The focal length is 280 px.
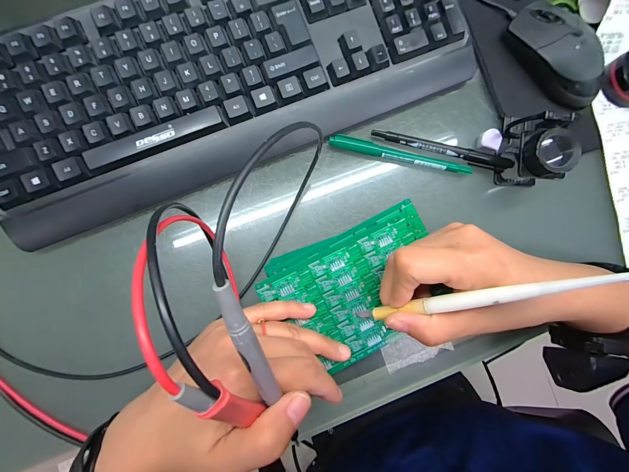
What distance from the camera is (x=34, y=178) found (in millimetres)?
221

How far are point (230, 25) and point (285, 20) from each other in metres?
0.046

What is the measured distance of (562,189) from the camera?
0.295 meters

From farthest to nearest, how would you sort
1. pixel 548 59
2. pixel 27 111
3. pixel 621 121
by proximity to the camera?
pixel 621 121 > pixel 548 59 > pixel 27 111

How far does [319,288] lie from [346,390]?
115 mm

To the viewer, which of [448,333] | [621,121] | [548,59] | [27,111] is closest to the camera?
[448,333]

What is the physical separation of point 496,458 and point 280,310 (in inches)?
8.34

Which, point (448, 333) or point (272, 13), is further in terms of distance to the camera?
point (272, 13)

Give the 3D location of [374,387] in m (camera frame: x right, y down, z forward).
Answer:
(0.057, 0.143, 0.269)

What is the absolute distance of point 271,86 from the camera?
24.3cm

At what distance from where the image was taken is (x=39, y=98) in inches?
8.72

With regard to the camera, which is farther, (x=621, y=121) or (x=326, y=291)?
(x=621, y=121)

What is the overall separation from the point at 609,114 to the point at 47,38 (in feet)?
1.710

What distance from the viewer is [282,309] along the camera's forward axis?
0.207 m

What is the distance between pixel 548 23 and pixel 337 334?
35.1 centimetres

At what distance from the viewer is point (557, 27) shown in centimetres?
26.8

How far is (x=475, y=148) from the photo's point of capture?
0.945ft

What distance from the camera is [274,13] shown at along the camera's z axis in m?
0.239

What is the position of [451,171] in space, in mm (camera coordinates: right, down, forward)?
(133, -63, 277)

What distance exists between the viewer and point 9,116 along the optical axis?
0.219 metres

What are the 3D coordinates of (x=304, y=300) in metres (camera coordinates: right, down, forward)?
(-0.008, 0.050, 0.221)

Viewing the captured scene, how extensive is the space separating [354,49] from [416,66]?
0.060m

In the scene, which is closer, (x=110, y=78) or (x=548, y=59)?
(x=110, y=78)
